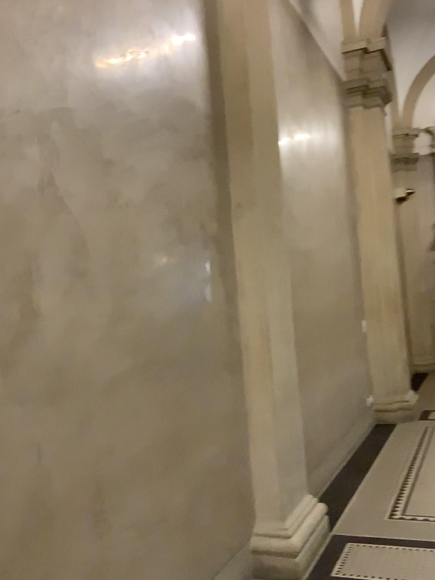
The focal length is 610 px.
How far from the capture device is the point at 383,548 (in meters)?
3.72

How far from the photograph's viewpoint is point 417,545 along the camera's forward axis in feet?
12.2

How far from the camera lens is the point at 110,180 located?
8.18 feet

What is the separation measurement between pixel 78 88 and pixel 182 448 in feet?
5.43

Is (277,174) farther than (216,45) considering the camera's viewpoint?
Yes

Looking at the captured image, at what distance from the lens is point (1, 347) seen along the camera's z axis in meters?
1.87

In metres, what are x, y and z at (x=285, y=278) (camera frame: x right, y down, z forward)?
(0.43, -0.07, 3.90)

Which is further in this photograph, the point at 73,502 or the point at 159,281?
the point at 159,281

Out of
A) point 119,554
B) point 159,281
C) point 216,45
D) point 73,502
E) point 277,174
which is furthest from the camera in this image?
point 277,174

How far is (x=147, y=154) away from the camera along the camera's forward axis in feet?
9.18

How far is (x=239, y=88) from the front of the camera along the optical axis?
369cm

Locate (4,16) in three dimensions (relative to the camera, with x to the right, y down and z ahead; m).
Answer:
(-0.70, -0.89, 1.98)

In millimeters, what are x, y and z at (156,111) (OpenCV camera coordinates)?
(-293, -852, 2905)

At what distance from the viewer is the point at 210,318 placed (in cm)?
334

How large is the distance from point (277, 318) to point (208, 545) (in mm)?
1347

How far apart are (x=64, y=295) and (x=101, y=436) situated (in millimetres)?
556

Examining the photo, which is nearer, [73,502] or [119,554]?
[73,502]

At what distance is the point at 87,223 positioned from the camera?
91.7 inches

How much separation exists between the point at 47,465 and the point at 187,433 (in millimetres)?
1040

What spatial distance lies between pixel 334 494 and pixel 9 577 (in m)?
3.30

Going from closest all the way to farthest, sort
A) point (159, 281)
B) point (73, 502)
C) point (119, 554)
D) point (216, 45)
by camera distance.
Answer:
point (73, 502) → point (119, 554) → point (159, 281) → point (216, 45)

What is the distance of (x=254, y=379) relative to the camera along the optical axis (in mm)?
3678

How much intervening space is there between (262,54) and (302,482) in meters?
2.68
